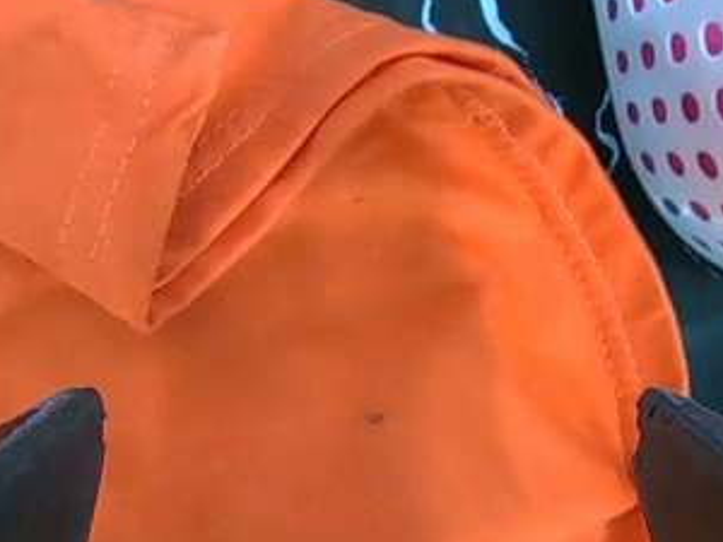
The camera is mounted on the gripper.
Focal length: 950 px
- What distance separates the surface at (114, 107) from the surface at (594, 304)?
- About 11.5 cm
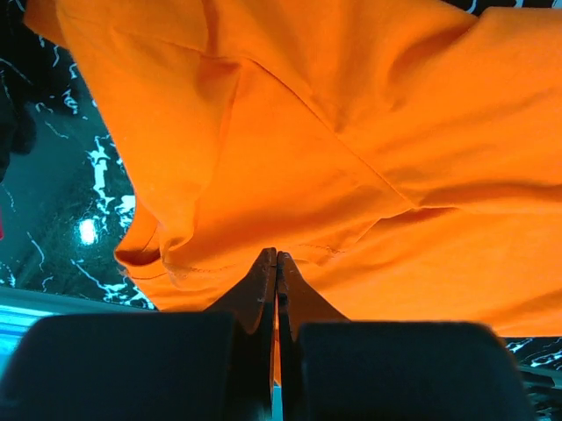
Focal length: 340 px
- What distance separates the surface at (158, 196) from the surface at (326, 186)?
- About 9.6 cm
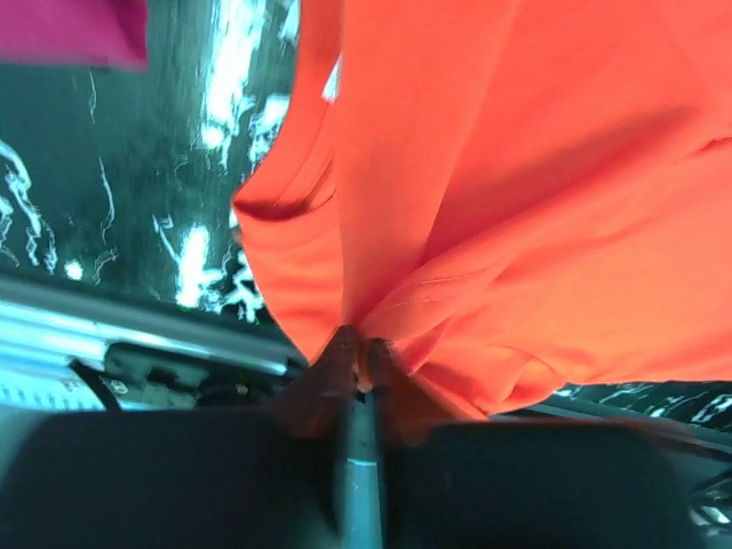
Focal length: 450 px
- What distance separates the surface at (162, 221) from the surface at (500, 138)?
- About 18.4 cm
